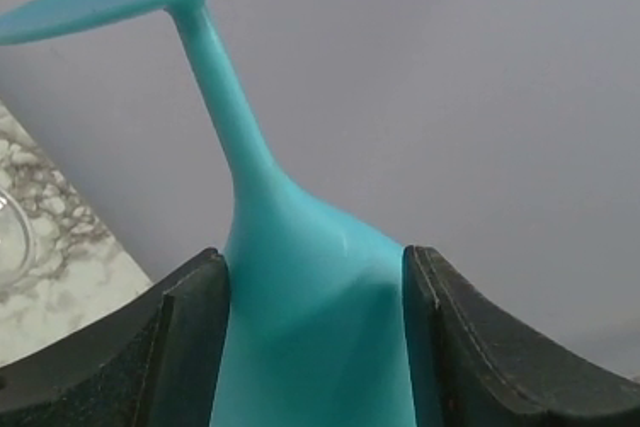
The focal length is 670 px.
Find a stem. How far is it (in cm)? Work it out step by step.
Pixel: (256, 172)
Endpoints: (192, 0), (261, 191)
Size in the image = sqrt((261 - 192)**2 + (191 - 0)**2) = 203 px
True size ~ 4.0 cm
Distance = focal length * true size / size in the image = 670 * 4.0 / 203 = 13.2 cm
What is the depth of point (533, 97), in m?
0.75
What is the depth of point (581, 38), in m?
0.72
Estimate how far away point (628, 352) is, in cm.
87.2
